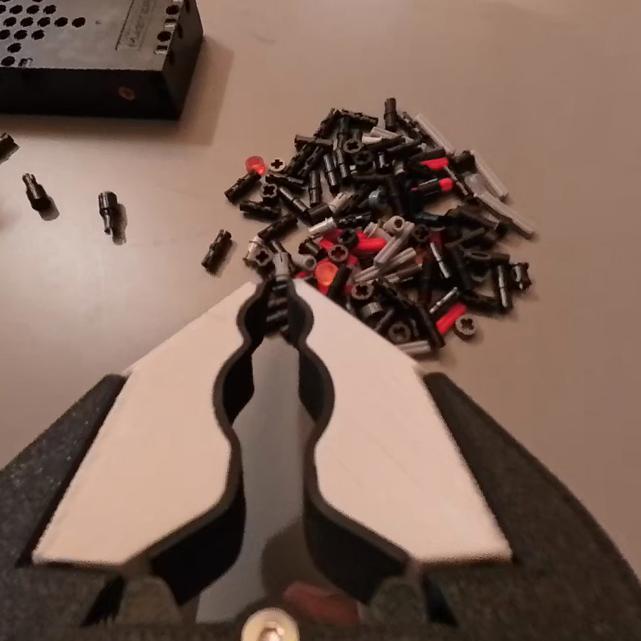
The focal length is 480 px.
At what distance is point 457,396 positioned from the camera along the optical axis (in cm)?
9.3

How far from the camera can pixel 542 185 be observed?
196 millimetres

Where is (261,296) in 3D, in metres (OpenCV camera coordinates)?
(-0.016, -0.006, 0.124)

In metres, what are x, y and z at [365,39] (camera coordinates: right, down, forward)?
(0.019, -0.131, 0.231)

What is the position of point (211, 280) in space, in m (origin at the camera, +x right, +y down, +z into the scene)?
(-0.042, -0.015, 0.180)

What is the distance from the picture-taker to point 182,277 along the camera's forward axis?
18.1 centimetres

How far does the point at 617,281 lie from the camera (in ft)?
0.587

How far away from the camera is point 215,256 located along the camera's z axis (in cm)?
18.0

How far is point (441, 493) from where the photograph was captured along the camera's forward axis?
74mm

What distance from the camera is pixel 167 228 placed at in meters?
0.190

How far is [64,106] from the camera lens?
0.211 m

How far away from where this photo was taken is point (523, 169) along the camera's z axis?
19.9 centimetres
